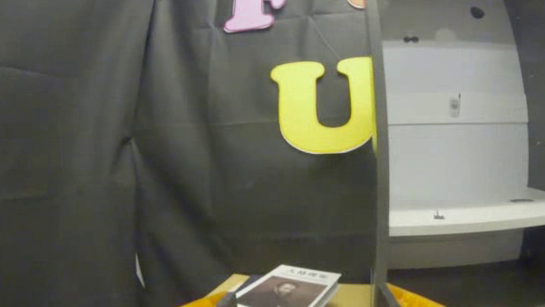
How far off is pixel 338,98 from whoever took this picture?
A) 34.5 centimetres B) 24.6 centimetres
B) 24.6 centimetres

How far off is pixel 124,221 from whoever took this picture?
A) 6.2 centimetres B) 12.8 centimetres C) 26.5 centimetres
C) 26.5 centimetres

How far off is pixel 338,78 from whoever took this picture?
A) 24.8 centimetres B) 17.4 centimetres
A) 24.8 centimetres

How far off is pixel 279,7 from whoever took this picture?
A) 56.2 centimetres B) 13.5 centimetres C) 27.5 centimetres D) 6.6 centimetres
C) 27.5 centimetres

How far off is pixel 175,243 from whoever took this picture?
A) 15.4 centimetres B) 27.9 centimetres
B) 27.9 centimetres

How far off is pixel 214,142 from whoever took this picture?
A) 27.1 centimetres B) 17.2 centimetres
A) 27.1 centimetres

